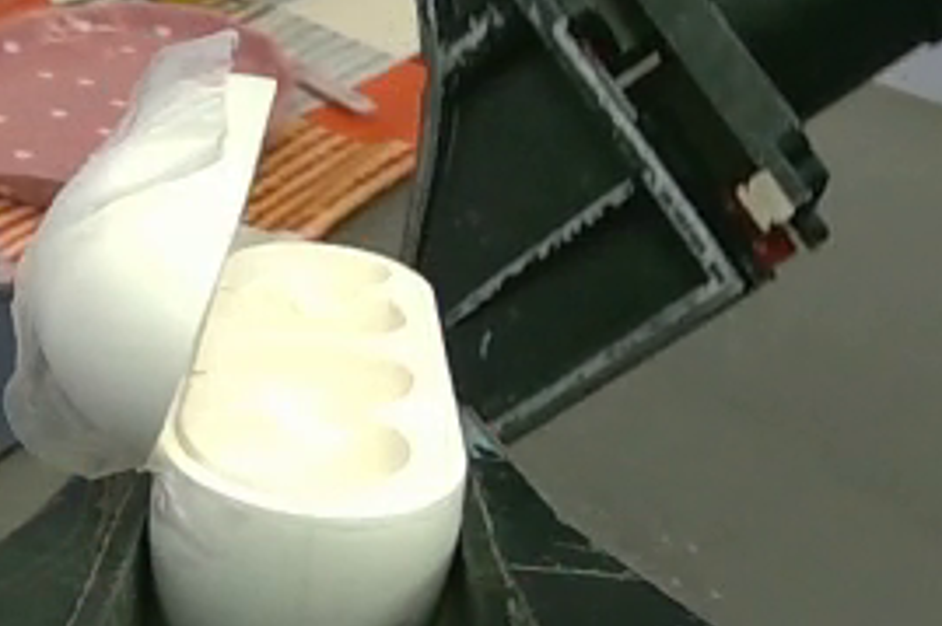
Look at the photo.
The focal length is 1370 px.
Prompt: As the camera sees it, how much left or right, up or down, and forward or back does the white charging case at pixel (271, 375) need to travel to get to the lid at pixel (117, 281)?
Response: Left: 1.1 cm, up: 0.8 cm, back: 1.5 cm

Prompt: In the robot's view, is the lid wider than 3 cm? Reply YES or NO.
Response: NO

